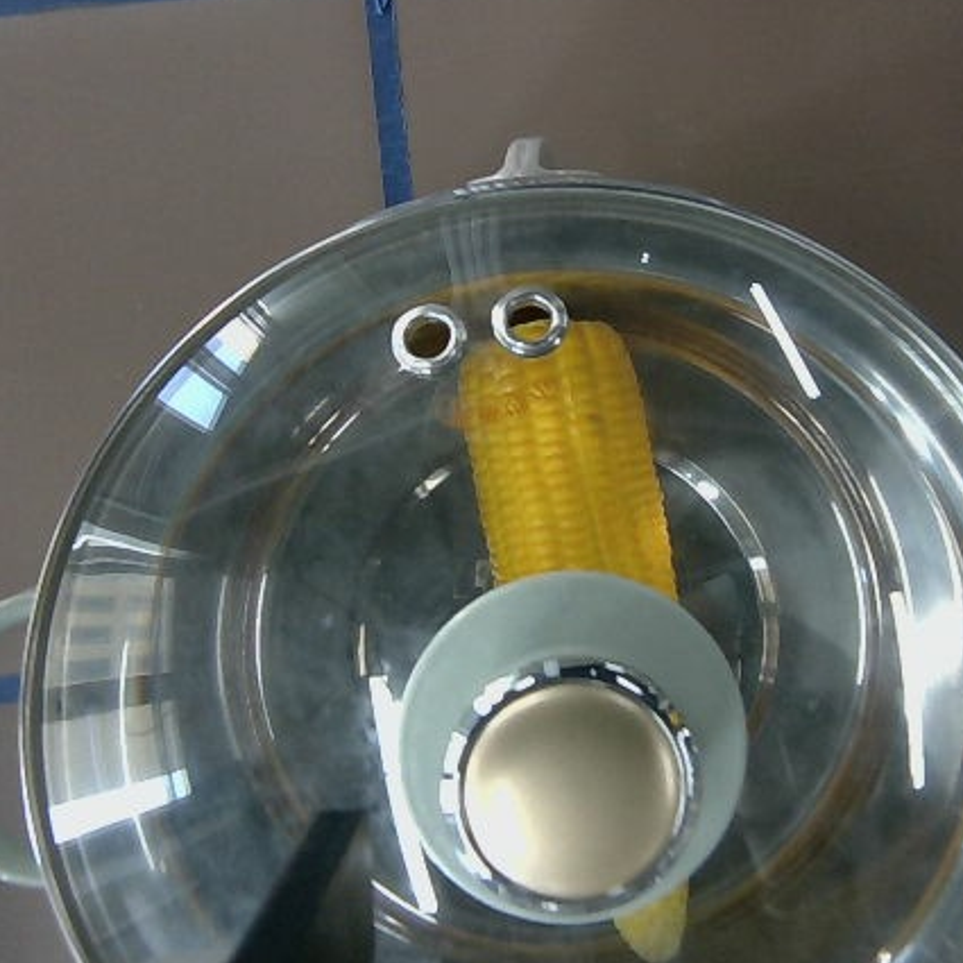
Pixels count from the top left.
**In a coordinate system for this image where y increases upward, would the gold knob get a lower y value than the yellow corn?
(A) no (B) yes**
B

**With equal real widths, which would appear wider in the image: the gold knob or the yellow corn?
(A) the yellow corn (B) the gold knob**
B

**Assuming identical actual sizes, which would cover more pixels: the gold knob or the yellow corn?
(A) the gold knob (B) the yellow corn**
A

